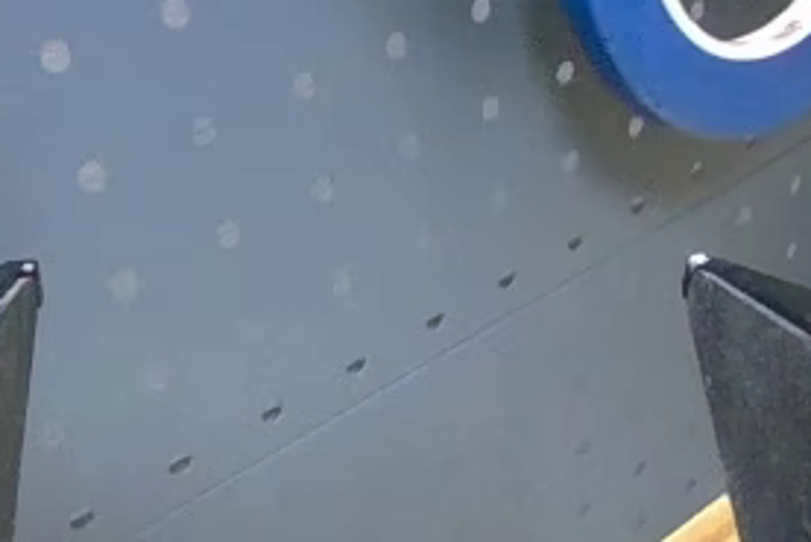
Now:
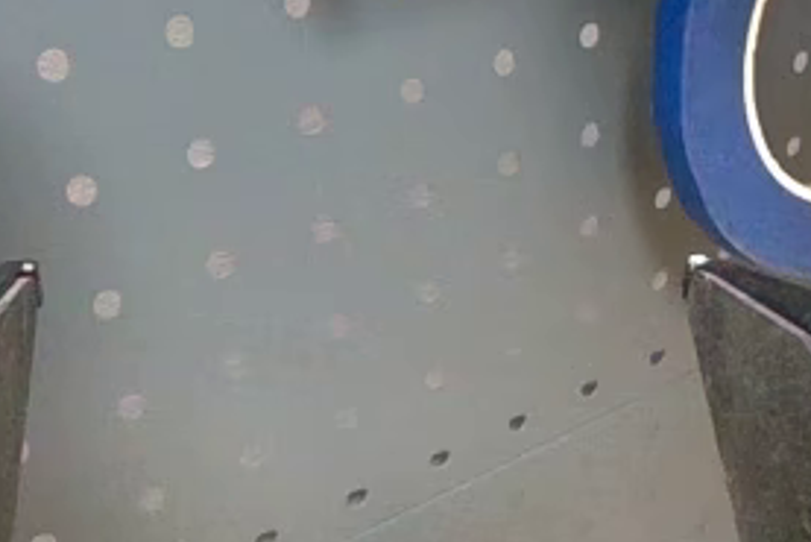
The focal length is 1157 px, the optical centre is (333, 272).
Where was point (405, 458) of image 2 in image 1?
[320, 368]
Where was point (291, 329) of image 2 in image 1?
[180, 241]
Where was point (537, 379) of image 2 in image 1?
[451, 274]
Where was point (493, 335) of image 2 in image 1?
[400, 231]
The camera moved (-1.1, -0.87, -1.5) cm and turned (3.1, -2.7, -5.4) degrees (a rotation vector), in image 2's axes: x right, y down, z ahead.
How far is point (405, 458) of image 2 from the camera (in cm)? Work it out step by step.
Match in image 1: (320, 368)
Lens distortion: small
Without the rotation = (320, 368) rotated by (-3.1, 2.7, 5.4) degrees = (363, 432)
Disparity in x = 363 - 405 = -42 px
Pixels from centre = 363 - 333 = 30 px
Depth = (focal length * move right - pixels from centre * move ahead) / disparity = (1157 * (-1.1) - 30 * (-1.5)) / (-42) = (-1272.7 - (-45)) / (-42) = -1227.7 / (-42) = 29.2 cm
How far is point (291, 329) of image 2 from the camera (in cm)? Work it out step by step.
Match in image 1: (180, 241)
Lens distortion: small
Without the rotation = (180, 241) rotated by (-3.1, 2.7, 5.4) degrees = (236, 292)
Disparity in x = 236 - 291 = -55 px
Pixels from centre = 236 - 333 = -97 px
Depth = (focal length * move right - pixels from centre * move ahead) / disparity = (1157 * (-1.1) - (-97) * (-1.5)) / (-55) = (-1272.7 - 145.5) / (-55) = -1418.2 / (-55) = 25.8 cm
